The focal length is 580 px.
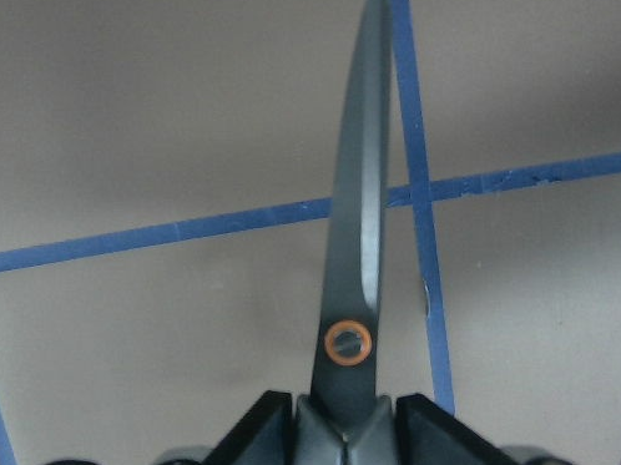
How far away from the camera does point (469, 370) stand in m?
0.29

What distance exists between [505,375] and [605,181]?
108mm

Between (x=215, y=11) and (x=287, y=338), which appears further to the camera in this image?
(x=287, y=338)

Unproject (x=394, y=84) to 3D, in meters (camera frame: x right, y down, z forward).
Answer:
(0.039, -0.070, 0.274)

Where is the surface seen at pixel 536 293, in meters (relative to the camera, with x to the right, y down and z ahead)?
(0.113, 0.031, 0.291)

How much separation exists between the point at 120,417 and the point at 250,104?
17.0 cm

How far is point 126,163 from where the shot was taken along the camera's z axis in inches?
10.77

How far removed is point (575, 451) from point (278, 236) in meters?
0.19

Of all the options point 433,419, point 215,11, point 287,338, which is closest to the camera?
point 433,419

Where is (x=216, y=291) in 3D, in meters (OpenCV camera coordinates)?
(-0.047, 0.029, 0.283)

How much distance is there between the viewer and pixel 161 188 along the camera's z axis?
0.28 meters

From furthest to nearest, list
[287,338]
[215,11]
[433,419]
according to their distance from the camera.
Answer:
[287,338], [215,11], [433,419]

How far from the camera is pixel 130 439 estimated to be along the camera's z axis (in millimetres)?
291

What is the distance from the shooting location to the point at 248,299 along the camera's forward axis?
0.934 feet

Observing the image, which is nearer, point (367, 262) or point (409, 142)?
point (367, 262)

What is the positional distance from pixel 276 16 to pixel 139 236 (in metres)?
0.12

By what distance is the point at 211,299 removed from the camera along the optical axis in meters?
0.28

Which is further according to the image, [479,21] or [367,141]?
[479,21]

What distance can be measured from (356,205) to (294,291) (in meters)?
0.15

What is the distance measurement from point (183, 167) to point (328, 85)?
0.08 meters

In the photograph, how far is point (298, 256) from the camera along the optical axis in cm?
28.3

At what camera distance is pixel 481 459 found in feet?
0.34

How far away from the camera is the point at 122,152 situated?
27.3 centimetres
